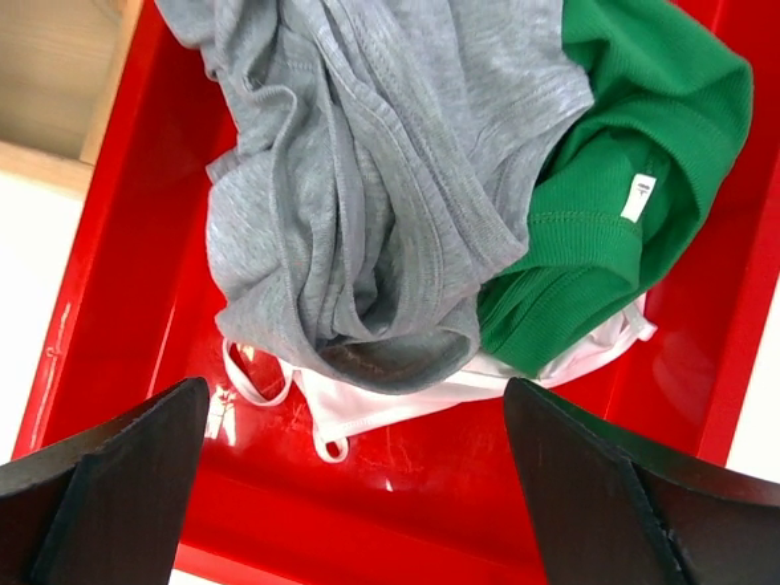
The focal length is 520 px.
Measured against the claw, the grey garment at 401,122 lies right.
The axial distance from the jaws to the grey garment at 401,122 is 73 millimeters.
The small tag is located 151 millimeters from the end effector's fingertips.
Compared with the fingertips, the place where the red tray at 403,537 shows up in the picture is lower.
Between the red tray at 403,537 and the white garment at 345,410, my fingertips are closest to the white garment.
